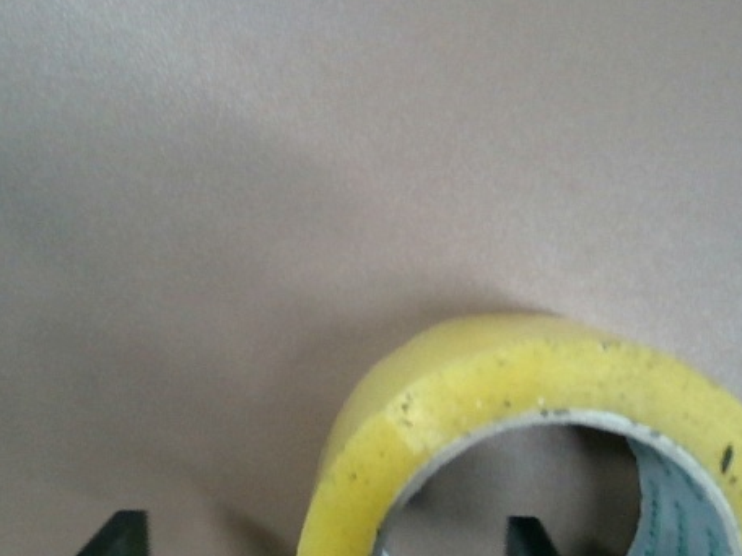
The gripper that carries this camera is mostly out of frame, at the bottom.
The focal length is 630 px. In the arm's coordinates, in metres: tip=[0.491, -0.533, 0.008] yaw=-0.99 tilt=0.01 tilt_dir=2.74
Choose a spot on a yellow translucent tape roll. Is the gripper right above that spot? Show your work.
Yellow translucent tape roll: pixel (558, 486)
Spot straight below the gripper: (328, 552)
Offset right in the picture ~ 0.062 m
Offset up in the picture ~ 0.013 m
Picture right, in the arm's axes = (cos(yaw), sin(yaw)) = (cos(-0.99), sin(-0.99)) = (0.549, -0.836)
Picture up, in the arm's axes = (-sin(yaw), cos(yaw)) = (0.836, 0.549)
Move = offset right * picture right + offset up * picture up = 0.062 * (0.549, -0.836) + 0.013 * (0.836, 0.549) = (0.045, -0.045) m
Goal = tip + move = (0.491, -0.533) + (0.045, -0.045) = (0.536, -0.578) m
Length of the move = sqrt(0.045**2 + (-0.045)**2) = 0.064 m
Lined up (within 0.02 m)? 0.064 >= 0.02, so no
